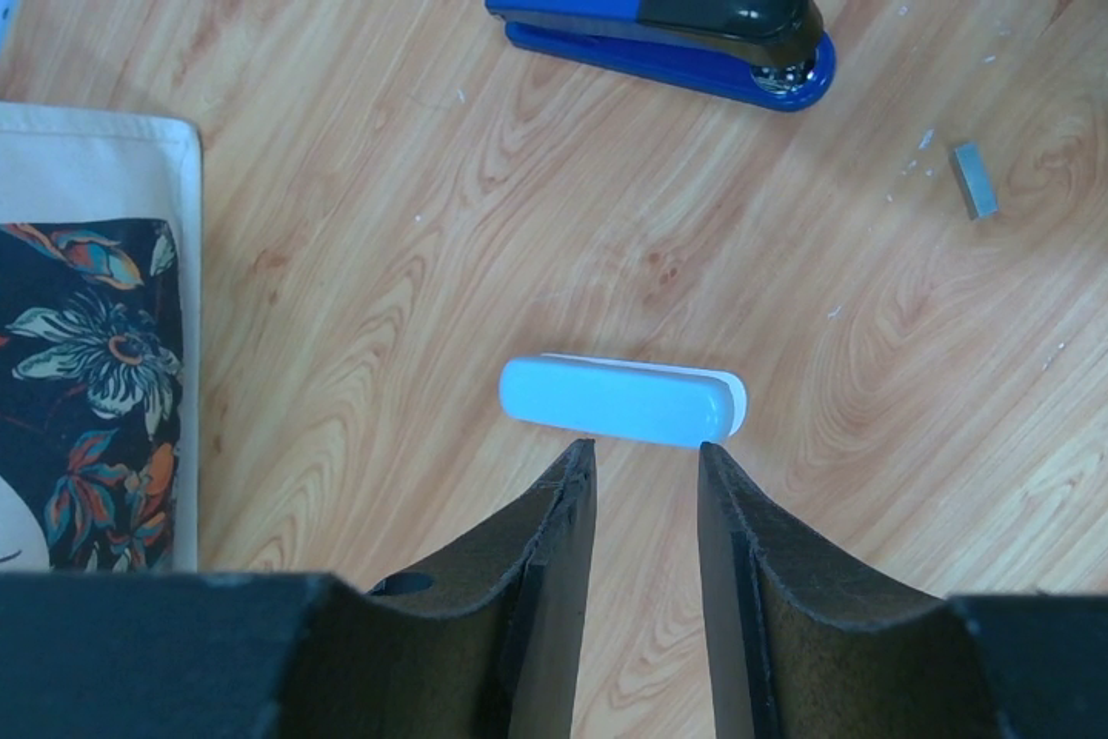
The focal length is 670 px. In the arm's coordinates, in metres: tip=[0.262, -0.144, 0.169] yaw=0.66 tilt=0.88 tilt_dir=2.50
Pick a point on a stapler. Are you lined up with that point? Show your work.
Stapler: at (740, 50)
Where the gripper would land if it went straight down: (739, 405)
Offset right in the image ≈ 0.002 m
Offset up in the image ≈ 0.133 m
Image right, in the arm's axes = (cos(yaw), sin(yaw)) = (cos(0.66), sin(0.66)) = (0.790, 0.613)
Image up, in the arm's axes = (-sin(yaw), cos(yaw)) = (-0.613, 0.790)
Move = offset right × image right + offset up × image up = 0.002 × (0.790, 0.613) + 0.133 × (-0.613, 0.790) = (-0.080, 0.106) m
New position = tip + move = (0.262, -0.144) + (-0.080, 0.106) = (0.182, -0.038) m
Length of the move = √((-0.080)² + 0.106²) = 0.133 m
Lined up (within 0.02 m)? 0.133 ≥ 0.02, so no
